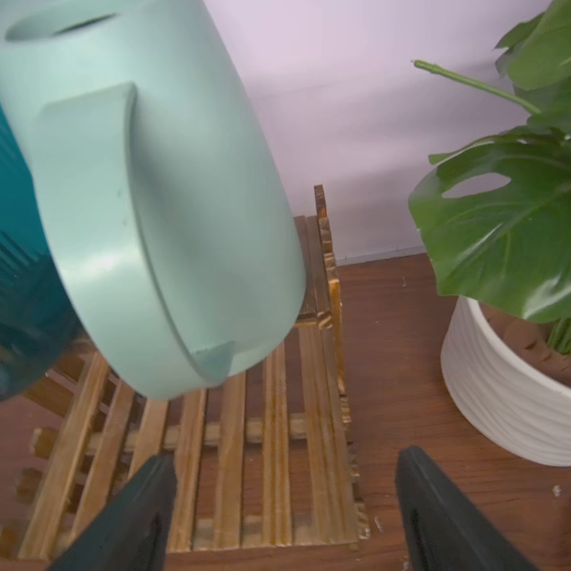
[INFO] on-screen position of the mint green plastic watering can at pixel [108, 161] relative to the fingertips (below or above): above
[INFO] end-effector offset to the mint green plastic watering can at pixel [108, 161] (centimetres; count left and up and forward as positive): 5, 8, 4
